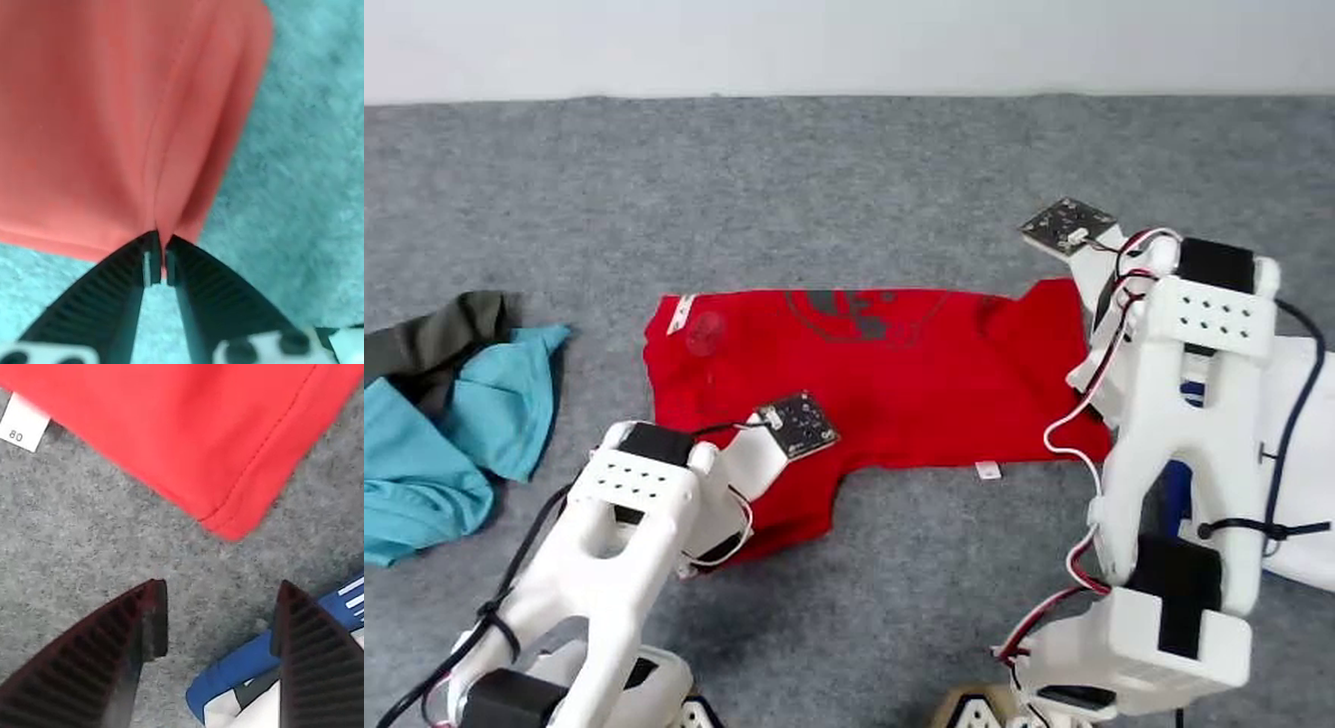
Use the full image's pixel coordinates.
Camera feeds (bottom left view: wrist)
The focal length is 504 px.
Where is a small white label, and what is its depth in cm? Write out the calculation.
Position in the image: (20, 423)
Edge pixels: (13, 444), (32, 405)
Size in the image = √((32 − 13)² + (444 − 405)²) = 43 px
Physical size ≈ 1.6 cm
Depth = focal length × physical size ÷ size in the image = 504 × 1.6 ÷ 43 = 18.8 cm
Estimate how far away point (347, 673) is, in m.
0.097
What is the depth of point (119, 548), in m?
0.207
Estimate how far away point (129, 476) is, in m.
0.194
